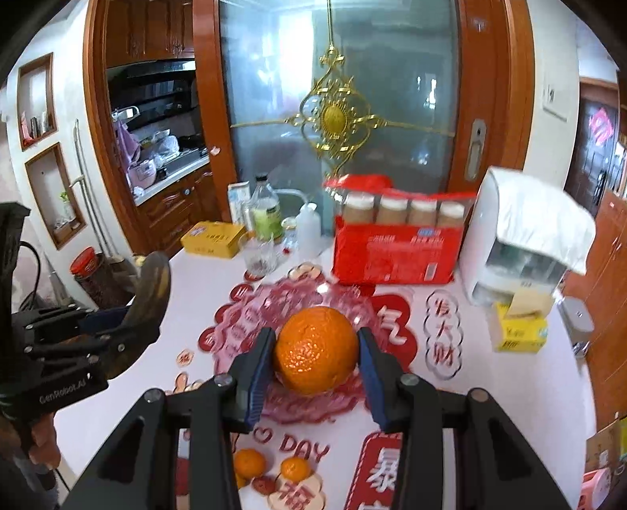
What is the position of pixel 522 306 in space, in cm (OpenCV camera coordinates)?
(41.1, 9.3, 34.0)

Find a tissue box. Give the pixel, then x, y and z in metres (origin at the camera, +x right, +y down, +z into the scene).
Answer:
[518,330], at (0.406, 0.142, 0.337)

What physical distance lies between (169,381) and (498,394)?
614 millimetres

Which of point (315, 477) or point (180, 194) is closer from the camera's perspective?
point (315, 477)

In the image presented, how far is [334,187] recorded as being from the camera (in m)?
0.454

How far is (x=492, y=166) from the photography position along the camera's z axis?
1.443 ft

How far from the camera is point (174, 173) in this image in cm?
138.4

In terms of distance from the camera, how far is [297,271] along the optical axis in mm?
588

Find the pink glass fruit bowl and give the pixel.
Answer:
(243, 326)

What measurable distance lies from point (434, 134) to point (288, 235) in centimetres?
46.0

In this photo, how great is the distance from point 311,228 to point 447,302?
36.5 cm

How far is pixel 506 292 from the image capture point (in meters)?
0.393

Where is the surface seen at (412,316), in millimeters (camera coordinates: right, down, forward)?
(205, 125, 462)

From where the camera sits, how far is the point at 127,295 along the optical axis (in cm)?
125.9

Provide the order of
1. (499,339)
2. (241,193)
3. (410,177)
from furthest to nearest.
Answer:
(241,193), (410,177), (499,339)

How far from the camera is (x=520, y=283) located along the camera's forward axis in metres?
0.366

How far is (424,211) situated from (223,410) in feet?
1.560

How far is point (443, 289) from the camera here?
1.687ft

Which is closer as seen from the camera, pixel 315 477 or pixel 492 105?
pixel 315 477
